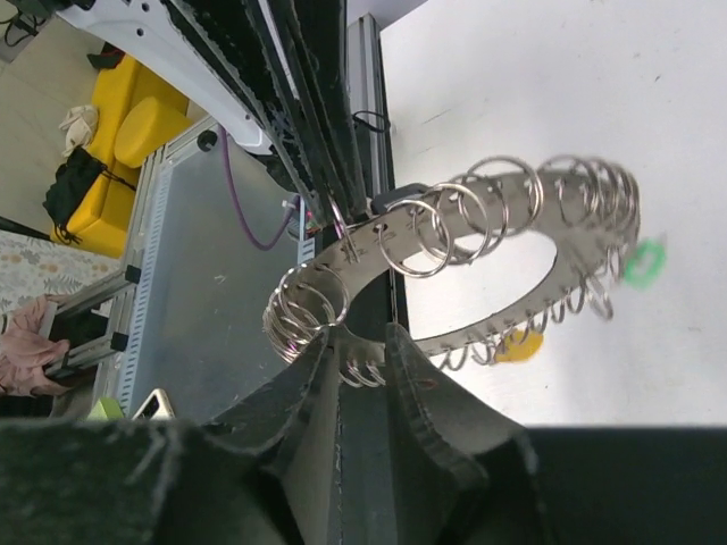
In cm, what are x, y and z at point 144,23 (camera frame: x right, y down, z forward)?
(-17.2, -19.7, 38.6)

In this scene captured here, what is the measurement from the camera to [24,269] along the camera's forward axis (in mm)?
2224

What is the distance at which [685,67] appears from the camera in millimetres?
416

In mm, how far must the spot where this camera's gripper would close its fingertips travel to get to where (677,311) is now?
304

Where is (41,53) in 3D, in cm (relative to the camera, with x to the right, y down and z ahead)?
(-174.2, -118.3, 264.2)

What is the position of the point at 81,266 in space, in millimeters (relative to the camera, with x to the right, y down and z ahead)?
(-1371, -30, 2372)

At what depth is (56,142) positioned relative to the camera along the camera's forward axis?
8.468 ft

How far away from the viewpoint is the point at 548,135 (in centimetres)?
47.3

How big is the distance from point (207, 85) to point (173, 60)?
0.037m

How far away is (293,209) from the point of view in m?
0.666

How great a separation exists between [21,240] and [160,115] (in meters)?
0.872

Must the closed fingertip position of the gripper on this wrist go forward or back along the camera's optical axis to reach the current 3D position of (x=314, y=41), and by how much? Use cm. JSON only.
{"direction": "back", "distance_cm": 4.7}

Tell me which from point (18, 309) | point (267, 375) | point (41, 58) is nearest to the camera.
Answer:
point (267, 375)

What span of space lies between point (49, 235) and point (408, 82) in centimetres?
242.1

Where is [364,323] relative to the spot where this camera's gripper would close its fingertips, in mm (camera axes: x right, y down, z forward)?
(1, 34, 366)

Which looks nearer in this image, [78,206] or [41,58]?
[78,206]

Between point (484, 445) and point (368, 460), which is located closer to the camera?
point (484, 445)

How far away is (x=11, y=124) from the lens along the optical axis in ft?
7.982

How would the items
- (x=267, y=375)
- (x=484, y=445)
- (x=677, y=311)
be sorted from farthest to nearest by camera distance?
(x=267, y=375)
(x=677, y=311)
(x=484, y=445)

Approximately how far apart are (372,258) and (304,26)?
63 millimetres

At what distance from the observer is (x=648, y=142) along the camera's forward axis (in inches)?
16.20

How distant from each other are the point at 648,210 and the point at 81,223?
7.958 feet

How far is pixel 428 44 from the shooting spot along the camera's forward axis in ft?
2.067

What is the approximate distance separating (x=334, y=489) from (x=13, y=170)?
104.39 inches

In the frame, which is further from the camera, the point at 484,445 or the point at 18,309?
the point at 18,309

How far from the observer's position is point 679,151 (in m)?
0.392

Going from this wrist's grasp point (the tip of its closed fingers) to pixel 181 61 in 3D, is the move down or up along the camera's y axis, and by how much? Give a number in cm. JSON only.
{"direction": "up", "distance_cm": 20.1}
